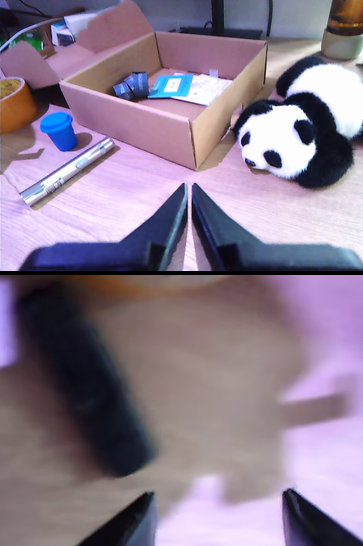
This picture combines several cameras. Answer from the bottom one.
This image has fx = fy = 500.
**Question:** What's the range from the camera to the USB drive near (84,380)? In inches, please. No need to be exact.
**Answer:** It's roughly 7 inches from the lens.

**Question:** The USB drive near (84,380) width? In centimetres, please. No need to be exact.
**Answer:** About 2 centimetres.

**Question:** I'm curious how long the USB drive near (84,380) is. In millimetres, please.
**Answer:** About 70 millimetres, I think.

